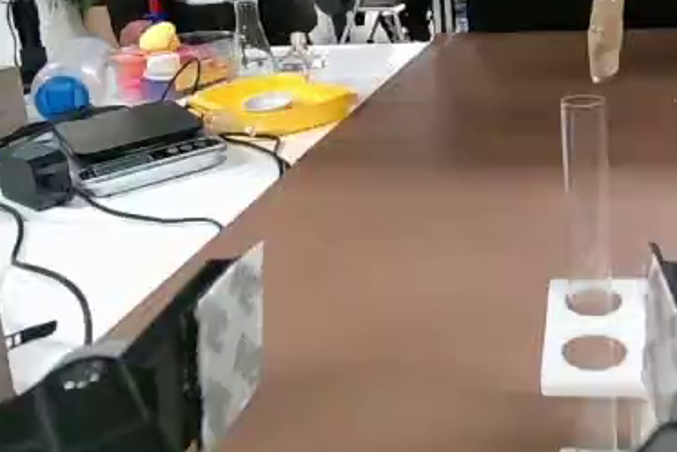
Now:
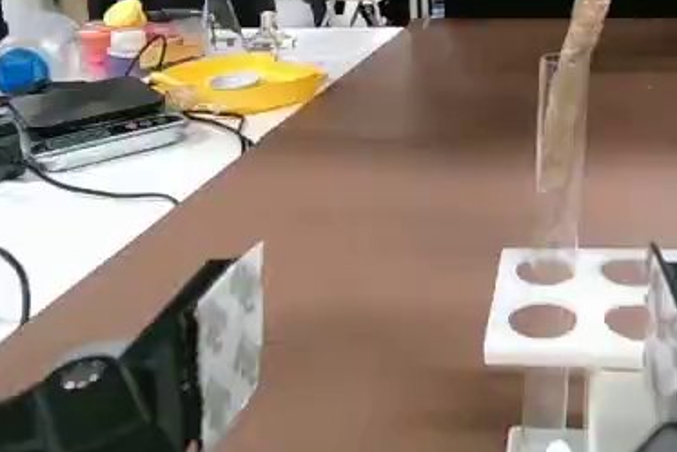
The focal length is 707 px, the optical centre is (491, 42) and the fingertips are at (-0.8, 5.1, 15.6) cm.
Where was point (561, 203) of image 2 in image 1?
[595, 225]
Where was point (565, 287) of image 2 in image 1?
[613, 319]
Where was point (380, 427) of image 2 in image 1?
[434, 451]
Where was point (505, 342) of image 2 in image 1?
[559, 373]
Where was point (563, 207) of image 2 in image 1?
[596, 229]
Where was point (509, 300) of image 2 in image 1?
[560, 332]
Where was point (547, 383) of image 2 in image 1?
[595, 408]
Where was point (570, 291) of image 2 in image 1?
[618, 322]
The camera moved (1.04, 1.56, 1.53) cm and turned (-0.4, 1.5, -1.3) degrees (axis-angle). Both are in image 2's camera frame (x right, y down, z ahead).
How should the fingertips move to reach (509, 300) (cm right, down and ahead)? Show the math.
Match in image 1: (560, 332)
Lens distortion: small
Without the rotation = (560, 332) rotated by (0.4, -1.5, 1.3) degrees = (535, 327)
Shift in y = 327 - 300 = 27 px
Pixels from centre = 327 - 42 = 285 px
Depth = (focal length · move down - pixels from centre · move ahead) / shift = (707 · 1.56 - 285 · 1.53) / 27 = (1102.92 - 436.05) / 27 = 666.87 / 27 = 24.7 cm
Right of the camera = (x - centre x) · depth / focal length = (509 - 491) · 24.7 / 707 = 0.6 cm
Down from the camera = (y - centre y) · depth / focal length = (300 - 42) · 24.7 / 707 = 9.0 cm
Offset = (right, down, depth) - fingertips = (0.6, 9.0, 24.7) - (-0.8, 5.1, 15.6) = (1.4, 3.9, 9.1) cm
Between the fingers? no
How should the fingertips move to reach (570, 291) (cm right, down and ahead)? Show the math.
Match in image 1: (618, 322)
Lens distortion: small
Without the rotation = (618, 322) rotated by (0.4, -1.5, 1.3) degrees = (592, 318)
Shift in y = 318 - 291 = 27 px
Pixels from centre = 318 - 42 = 276 px
Depth = (focal length · move down - pixels from centre · move ahead) / shift = (707 · 1.56 - 276 · 1.53) / 27 = (1102.92 - 422.28) / 27 = 680.64 / 27 = 25.2 cm
Right of the camera = (x - centre x) · depth / focal length = (570 - 491) · 25.2 / 707 = 2.8 cm
Down from the camera = (y - centre y) · depth / focal length = (291 - 42) · 25.2 / 707 = 8.9 cm
Offset = (right, down, depth) - fingertips = (2.8, 8.9, 25.2) - (-0.8, 5.1, 15.6) = (3.6, 3.8, 9.6) cm
Between the fingers? no
